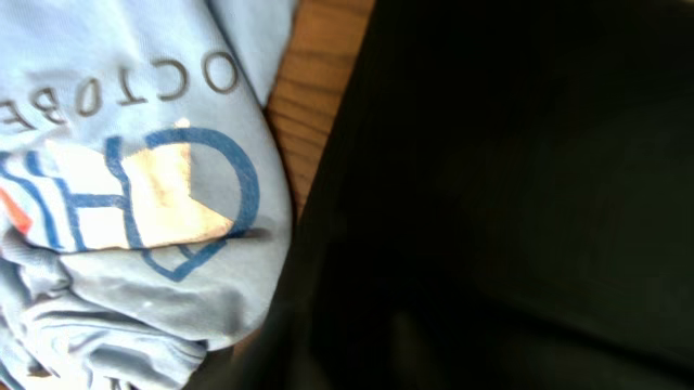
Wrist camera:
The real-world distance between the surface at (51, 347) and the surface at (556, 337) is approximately 250 mm.
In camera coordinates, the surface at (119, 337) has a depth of 169 mm.
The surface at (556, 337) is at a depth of 128 mm.
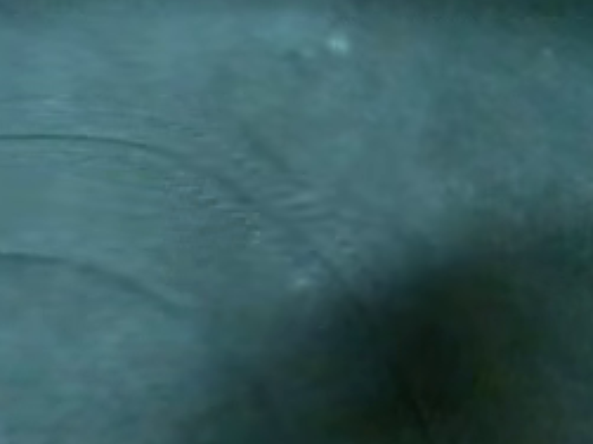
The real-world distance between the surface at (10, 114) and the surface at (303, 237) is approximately 60 mm.
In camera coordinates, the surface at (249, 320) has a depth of 126 mm.
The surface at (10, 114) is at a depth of 144 mm.
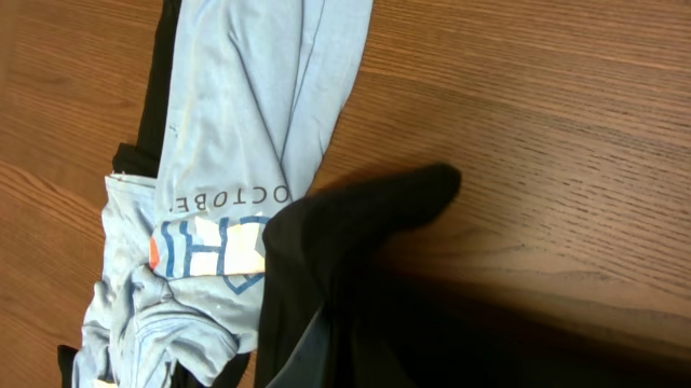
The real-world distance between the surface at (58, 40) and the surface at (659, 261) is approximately 598 mm.
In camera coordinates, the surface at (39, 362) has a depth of 420 mm.
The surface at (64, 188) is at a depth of 400 mm.
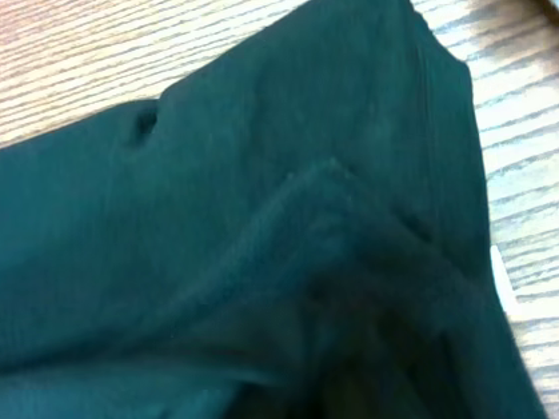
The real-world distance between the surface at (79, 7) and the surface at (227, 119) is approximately 107 mm.
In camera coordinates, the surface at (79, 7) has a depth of 226 mm.
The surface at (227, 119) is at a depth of 196 mm.
